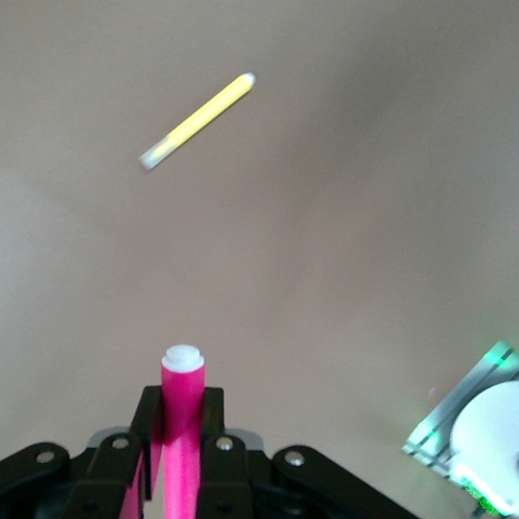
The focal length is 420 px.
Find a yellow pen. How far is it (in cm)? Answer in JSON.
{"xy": [222, 102], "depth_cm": 40.1}
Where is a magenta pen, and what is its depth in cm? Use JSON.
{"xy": [183, 370], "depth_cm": 14.3}
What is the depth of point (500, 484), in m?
0.49
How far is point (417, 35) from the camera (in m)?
0.42
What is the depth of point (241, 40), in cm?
39.9
